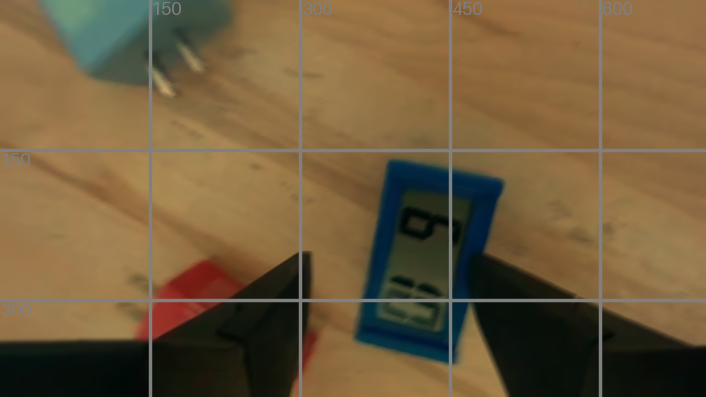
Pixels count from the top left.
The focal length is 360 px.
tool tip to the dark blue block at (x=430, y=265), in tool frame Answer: 1.4 cm to the right, 0.2 cm down and 0.3 cm forward
